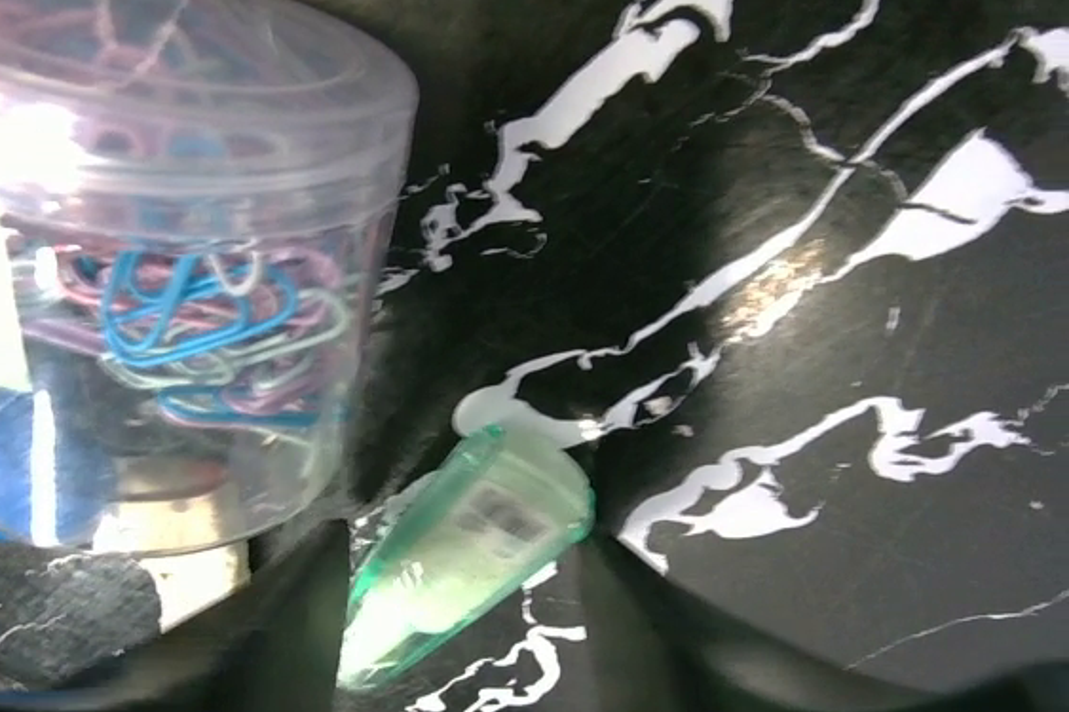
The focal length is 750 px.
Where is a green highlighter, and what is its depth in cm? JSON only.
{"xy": [506, 504], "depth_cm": 13.2}
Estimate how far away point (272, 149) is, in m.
0.067
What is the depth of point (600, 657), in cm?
12.2
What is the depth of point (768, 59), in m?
0.097
